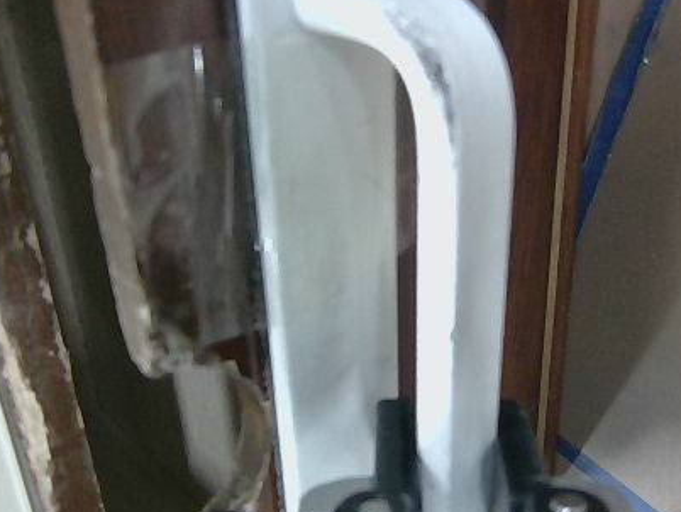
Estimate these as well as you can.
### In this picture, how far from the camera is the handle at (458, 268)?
10.8 centimetres

